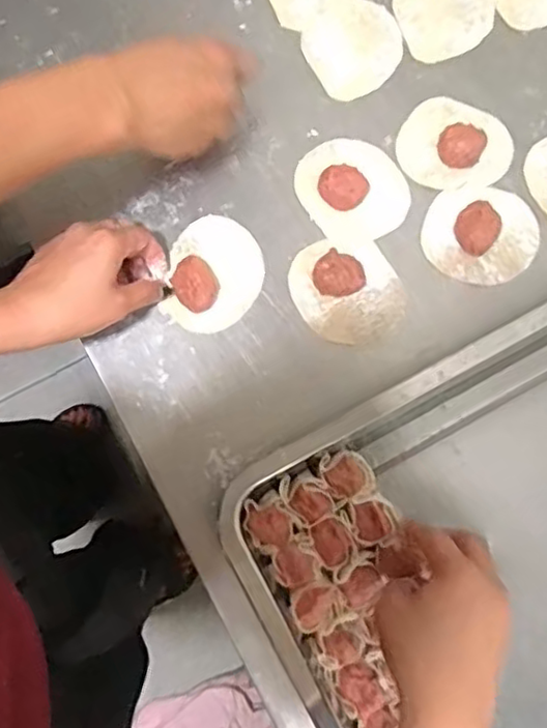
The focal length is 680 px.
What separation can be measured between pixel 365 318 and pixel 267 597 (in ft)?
0.68

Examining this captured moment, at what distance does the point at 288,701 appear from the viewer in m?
0.47

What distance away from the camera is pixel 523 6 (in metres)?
0.56

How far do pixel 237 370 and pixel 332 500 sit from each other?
113 mm

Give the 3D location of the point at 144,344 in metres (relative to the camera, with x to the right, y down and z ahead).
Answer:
(-0.098, -0.016, 0.498)

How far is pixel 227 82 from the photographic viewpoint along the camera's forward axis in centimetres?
43.4

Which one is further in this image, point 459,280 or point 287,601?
point 459,280

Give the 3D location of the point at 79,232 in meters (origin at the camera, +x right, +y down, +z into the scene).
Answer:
(-0.132, -0.089, 0.442)

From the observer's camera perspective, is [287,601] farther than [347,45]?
No

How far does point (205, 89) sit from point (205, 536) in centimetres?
30.6

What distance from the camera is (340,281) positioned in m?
0.50

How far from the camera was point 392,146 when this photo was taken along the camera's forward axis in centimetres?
53.2

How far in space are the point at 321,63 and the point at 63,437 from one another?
0.80 metres

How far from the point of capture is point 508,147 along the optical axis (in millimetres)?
532

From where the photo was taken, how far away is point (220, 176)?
51.6 centimetres

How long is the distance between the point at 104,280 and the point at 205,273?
0.273ft

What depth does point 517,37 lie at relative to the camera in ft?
1.82

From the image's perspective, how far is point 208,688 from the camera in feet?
3.91

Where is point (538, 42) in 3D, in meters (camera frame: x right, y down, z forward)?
(0.209, -0.260, 0.555)

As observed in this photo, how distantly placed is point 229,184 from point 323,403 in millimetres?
181
